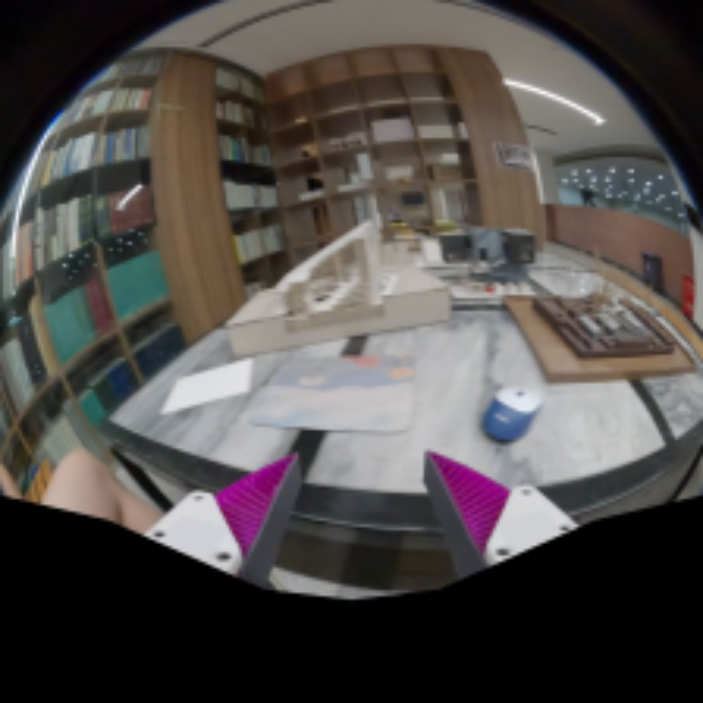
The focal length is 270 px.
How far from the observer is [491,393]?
1.245ft

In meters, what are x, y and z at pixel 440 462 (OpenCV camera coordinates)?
(0.048, 0.060, 0.133)

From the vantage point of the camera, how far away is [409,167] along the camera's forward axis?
2.442 meters

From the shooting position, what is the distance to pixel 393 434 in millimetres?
345

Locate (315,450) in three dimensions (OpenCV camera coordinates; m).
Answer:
(-0.048, 0.129, 0.339)

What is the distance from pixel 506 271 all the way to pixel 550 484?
0.725 m

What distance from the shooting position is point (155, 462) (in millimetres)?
325

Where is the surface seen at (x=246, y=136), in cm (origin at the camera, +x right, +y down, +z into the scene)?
(-112.7, -228.4, 206.7)

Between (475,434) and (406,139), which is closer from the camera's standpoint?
(475,434)

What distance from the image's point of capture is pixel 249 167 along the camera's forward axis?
2.221 metres

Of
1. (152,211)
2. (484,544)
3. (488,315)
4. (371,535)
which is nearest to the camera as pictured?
(484,544)

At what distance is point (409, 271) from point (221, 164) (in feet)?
7.073

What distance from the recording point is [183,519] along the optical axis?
7.4cm

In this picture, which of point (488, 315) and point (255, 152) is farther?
point (255, 152)

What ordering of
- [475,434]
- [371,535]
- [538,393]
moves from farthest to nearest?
[538,393], [475,434], [371,535]

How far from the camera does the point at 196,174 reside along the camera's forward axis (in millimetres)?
1450

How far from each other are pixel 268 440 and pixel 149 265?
1546 mm

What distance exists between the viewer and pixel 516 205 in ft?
7.025

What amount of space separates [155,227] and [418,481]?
6.373 feet

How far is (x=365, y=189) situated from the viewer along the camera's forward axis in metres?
2.582

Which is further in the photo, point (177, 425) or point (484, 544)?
point (177, 425)

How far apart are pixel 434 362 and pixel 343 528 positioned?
1.113 feet

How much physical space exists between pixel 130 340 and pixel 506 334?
1.757 meters
